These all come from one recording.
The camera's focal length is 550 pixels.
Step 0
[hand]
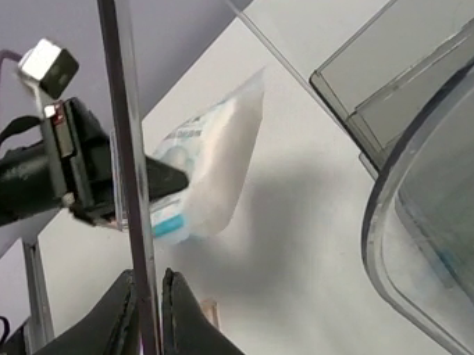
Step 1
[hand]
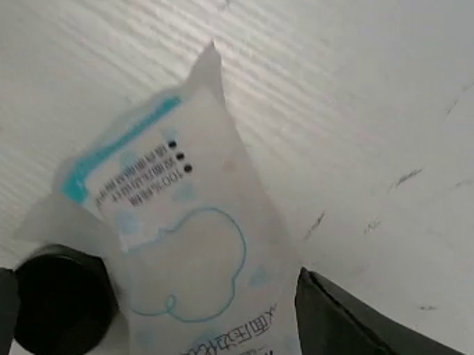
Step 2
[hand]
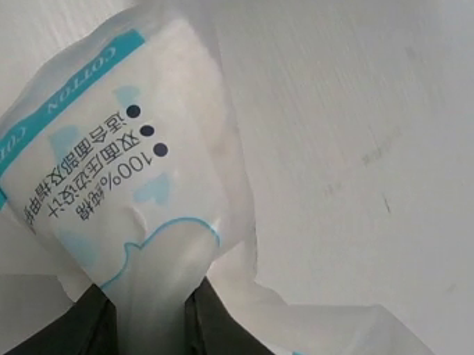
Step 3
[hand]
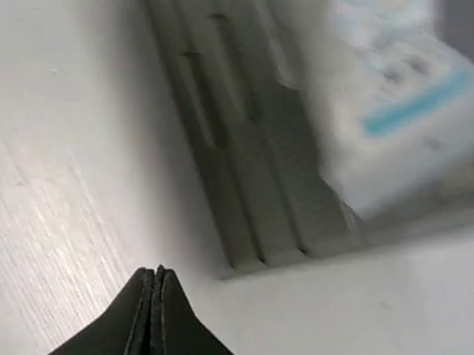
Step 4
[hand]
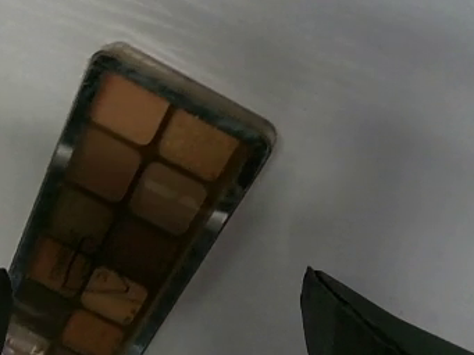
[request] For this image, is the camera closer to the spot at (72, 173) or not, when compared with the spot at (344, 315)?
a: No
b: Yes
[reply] a: No
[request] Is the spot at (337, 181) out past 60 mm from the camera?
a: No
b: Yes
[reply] b: Yes
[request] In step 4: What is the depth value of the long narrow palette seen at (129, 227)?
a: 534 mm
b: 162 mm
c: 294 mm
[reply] b: 162 mm
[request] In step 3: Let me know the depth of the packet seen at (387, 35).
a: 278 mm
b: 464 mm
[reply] a: 278 mm
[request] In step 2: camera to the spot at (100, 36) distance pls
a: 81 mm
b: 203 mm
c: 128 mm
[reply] c: 128 mm
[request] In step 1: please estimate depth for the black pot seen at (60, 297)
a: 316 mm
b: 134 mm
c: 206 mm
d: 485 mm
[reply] c: 206 mm
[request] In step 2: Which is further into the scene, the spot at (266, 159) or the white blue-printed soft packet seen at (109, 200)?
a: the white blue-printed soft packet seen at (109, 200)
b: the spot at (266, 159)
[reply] b: the spot at (266, 159)
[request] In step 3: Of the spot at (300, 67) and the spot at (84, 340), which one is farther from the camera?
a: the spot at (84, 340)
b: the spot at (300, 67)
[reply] b: the spot at (300, 67)
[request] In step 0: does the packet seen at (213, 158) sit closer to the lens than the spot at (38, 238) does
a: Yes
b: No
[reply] a: Yes
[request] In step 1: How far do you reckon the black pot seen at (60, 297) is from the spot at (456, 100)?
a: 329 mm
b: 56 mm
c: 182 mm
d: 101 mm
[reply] c: 182 mm
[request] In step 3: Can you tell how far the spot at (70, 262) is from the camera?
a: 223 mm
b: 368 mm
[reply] b: 368 mm
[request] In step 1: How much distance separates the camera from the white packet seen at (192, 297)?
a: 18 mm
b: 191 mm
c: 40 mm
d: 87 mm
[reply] b: 191 mm
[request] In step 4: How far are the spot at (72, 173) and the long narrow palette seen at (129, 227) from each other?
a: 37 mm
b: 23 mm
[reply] b: 23 mm
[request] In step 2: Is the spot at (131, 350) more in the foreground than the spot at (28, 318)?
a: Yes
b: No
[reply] a: Yes
